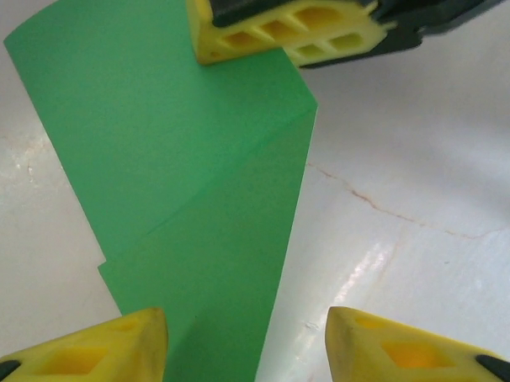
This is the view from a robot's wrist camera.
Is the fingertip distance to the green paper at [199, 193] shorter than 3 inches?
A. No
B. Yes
B

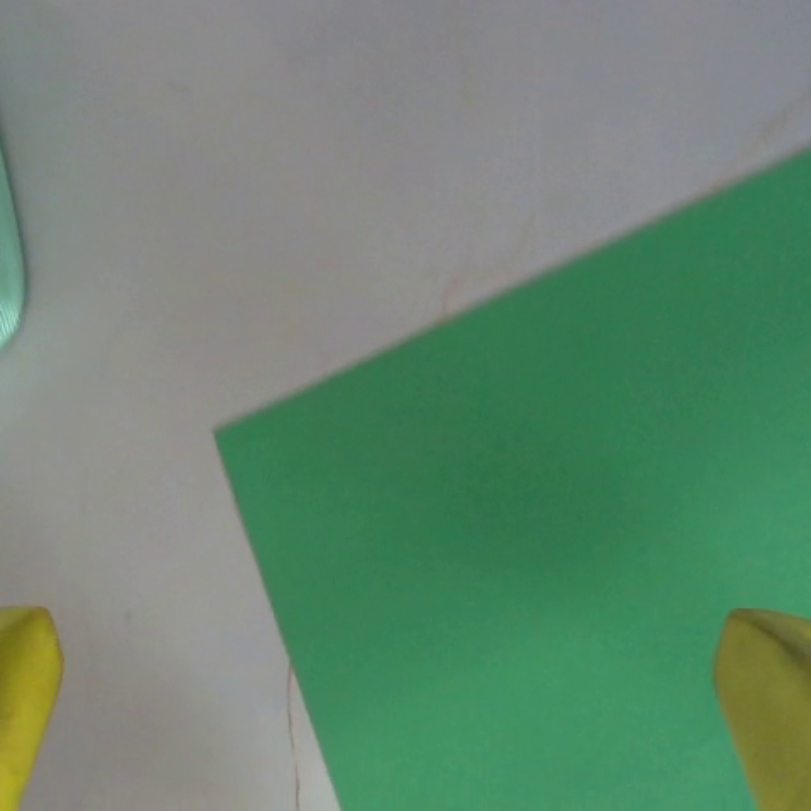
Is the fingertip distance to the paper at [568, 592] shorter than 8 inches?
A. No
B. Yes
B

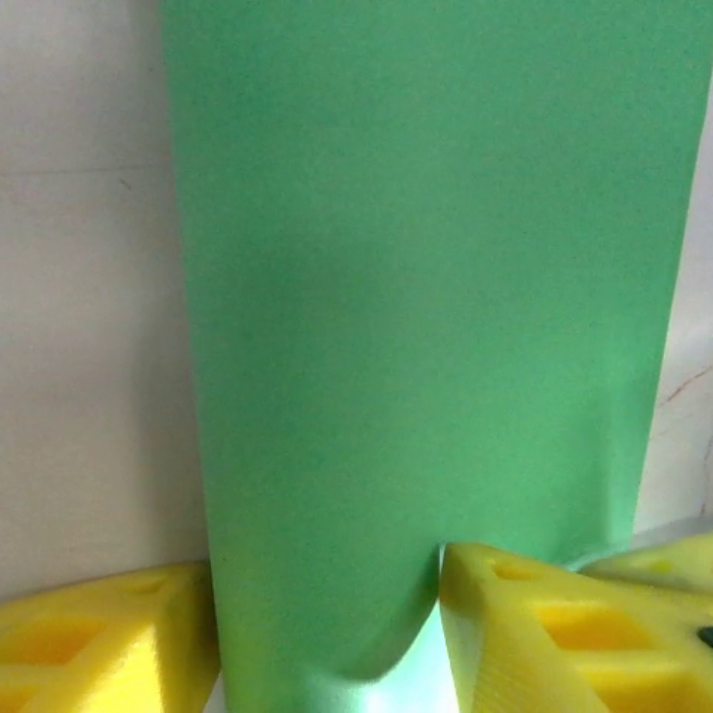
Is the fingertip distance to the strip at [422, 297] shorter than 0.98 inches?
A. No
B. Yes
A

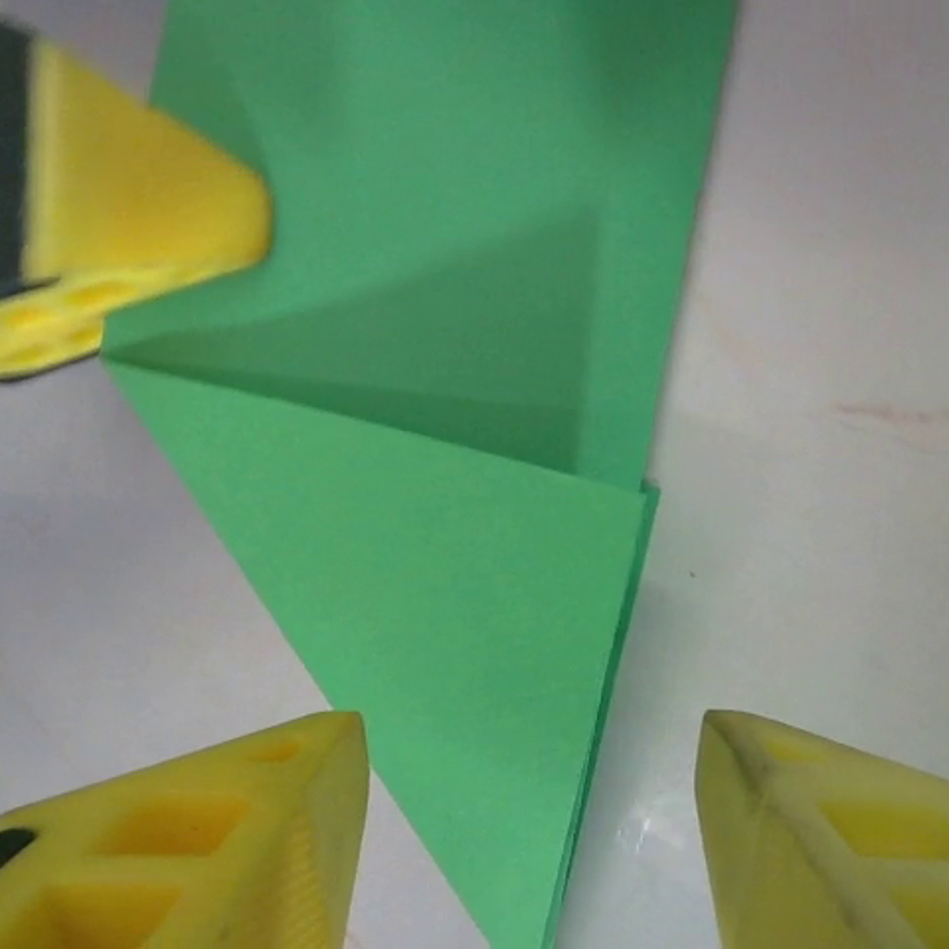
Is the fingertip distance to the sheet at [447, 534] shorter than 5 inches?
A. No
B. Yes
B

